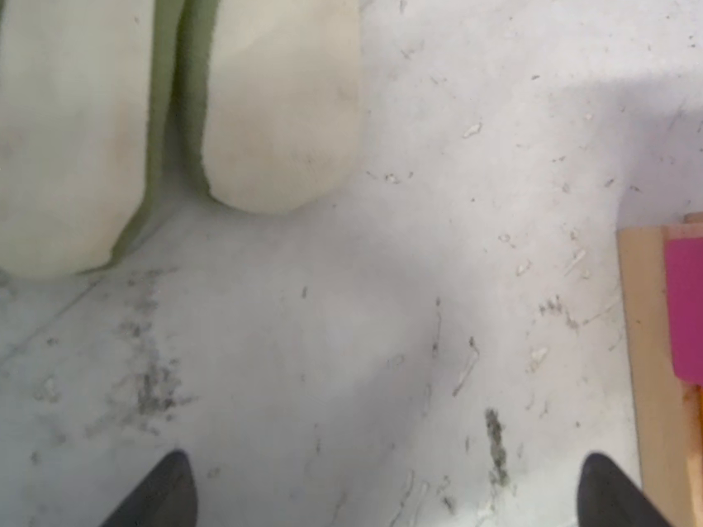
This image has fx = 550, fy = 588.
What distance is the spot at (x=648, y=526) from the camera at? 7.9 centimetres
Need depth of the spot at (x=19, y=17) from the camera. 8.8 centimetres
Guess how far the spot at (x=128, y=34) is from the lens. 9.0 centimetres
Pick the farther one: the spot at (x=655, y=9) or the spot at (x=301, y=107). the spot at (x=655, y=9)
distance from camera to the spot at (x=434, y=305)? 12.4 centimetres
